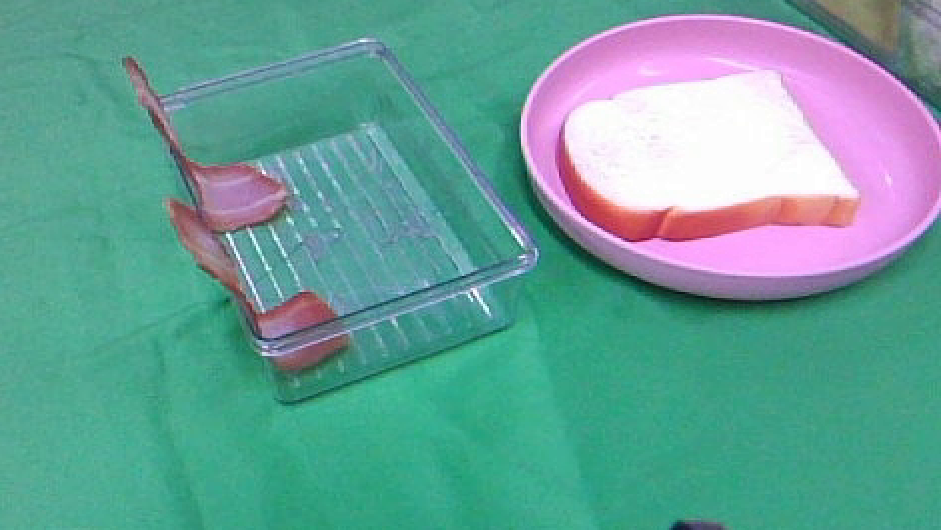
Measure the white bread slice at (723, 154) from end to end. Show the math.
Physical size ≈ 13.3 cm
Edges: (560, 169), (824, 145)
Apparent size = √((824 - 560)² + (169 - 145)²) = 265 px
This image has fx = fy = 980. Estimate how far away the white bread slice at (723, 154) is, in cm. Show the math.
Distance from the camera = focal length × physical size / apparent size = 980 × 13.3 / 265 = 49.2 cm
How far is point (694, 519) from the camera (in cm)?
39.9
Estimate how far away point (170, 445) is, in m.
0.432
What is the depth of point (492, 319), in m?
0.457
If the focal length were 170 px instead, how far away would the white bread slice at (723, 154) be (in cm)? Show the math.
Distance from the camera = focal length × physical size / apparent size = 170 × 13.3 / 265 = 8.5 cm
